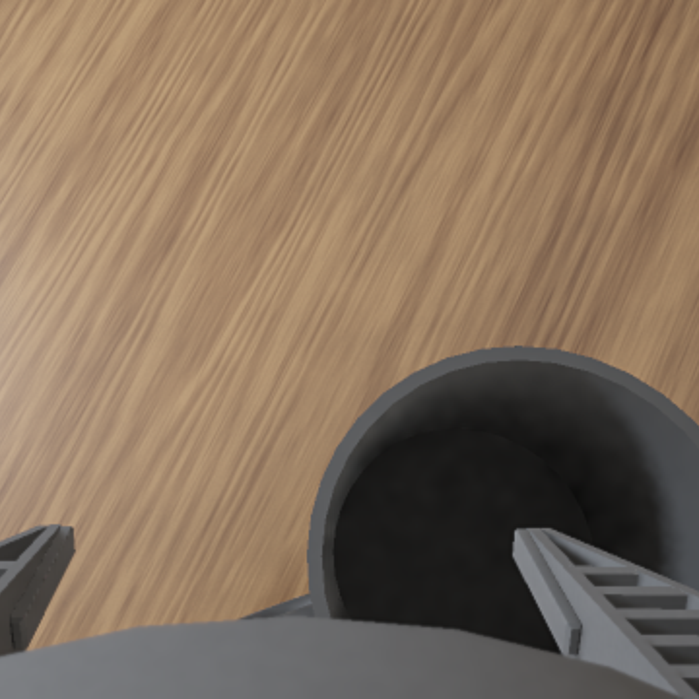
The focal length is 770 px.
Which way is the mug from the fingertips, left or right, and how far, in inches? right 2.7 in
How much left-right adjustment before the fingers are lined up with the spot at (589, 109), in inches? right 4.2 in
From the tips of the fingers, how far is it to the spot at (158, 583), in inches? 6.3 in
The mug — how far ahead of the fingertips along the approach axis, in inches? 5.2 in
